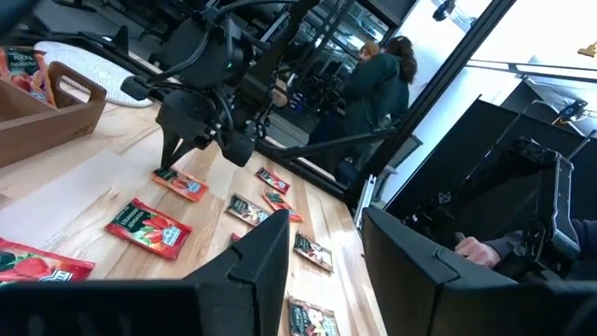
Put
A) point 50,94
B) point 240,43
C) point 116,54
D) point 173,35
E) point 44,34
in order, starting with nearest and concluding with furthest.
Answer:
point 173,35 < point 240,43 < point 50,94 < point 44,34 < point 116,54

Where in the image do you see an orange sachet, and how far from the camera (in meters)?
(183, 185), 0.439 meters

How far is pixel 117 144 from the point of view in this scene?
1.401ft

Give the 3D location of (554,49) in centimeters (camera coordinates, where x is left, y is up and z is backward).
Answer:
(-234.7, 112.0, -276.4)

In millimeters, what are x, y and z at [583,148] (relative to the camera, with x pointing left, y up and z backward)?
(-1451, 115, -1534)

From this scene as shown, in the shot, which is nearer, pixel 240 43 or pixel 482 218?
pixel 240 43

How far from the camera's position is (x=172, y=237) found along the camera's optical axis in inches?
13.21

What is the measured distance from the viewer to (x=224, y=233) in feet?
1.324

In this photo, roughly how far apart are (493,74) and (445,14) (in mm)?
866

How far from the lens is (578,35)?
2624 mm

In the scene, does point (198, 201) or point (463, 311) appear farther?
point (198, 201)

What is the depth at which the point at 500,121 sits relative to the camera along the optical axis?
2134 millimetres

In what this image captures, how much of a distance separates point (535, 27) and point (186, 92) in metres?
3.744

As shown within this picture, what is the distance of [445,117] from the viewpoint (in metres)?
3.340

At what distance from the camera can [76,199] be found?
304 millimetres

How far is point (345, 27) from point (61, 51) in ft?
9.599

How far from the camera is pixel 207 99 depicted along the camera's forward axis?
1.198ft

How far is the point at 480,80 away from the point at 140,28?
13.222 ft
